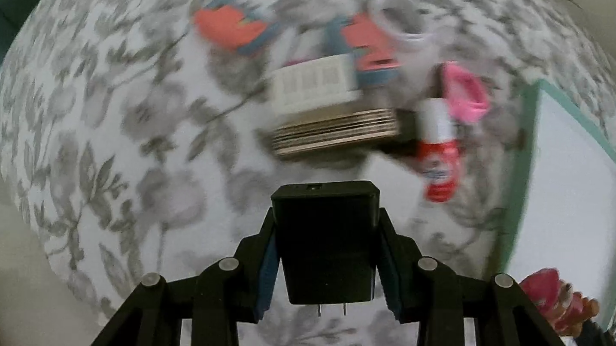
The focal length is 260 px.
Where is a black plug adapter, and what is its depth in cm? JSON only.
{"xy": [326, 239], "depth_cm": 9.9}
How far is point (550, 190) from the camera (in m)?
0.189
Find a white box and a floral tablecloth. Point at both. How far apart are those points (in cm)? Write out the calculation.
White box: pixel (313, 85), depth ≈ 15.5 cm
Floral tablecloth: pixel (111, 110), depth ≈ 18.6 cm
Gap across the image ≈ 19.2 cm
Depth gap = 18.6 - 15.5 = 3.1 cm
Total distance = sqrt(gap across the image^2 + depth gap^2) = sqrt(19.2^2 + 3.1^2) = 19.4 cm
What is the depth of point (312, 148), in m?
0.172
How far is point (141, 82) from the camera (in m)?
0.194
